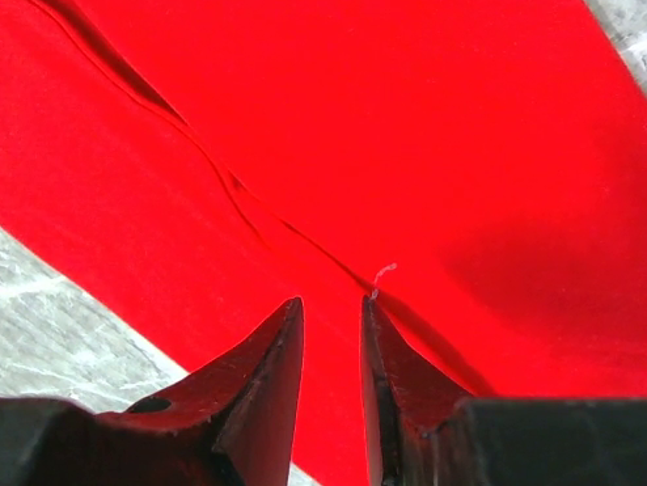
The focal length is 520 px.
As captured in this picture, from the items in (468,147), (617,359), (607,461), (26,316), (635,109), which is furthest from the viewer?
(26,316)

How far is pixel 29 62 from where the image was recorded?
193mm

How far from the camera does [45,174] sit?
0.221m

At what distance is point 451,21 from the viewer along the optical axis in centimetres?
14.1

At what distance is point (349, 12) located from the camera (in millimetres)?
148

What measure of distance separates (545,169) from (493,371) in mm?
89

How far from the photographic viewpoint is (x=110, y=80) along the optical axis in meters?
0.184

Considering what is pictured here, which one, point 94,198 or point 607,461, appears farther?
point 94,198

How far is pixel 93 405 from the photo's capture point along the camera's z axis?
33.3 cm

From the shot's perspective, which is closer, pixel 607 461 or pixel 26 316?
pixel 607 461

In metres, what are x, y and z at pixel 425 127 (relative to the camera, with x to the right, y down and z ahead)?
(0.031, -0.036, 0.159)

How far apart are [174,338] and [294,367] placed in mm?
124

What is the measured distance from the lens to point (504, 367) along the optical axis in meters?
0.201

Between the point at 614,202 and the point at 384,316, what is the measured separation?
8.3cm

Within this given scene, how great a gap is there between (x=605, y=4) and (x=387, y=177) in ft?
0.255

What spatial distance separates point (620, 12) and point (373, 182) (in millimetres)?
84

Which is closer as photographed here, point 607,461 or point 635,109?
point 607,461

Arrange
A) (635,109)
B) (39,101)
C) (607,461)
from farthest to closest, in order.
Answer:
(39,101)
(635,109)
(607,461)

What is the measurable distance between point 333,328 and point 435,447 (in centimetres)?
17.5

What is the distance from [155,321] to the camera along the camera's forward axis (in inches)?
9.88

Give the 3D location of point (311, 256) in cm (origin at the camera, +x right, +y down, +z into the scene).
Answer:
(-0.5, 0.5, 19.8)

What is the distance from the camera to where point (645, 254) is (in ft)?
0.513

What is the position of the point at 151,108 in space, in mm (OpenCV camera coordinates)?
(-61, -48, 185)
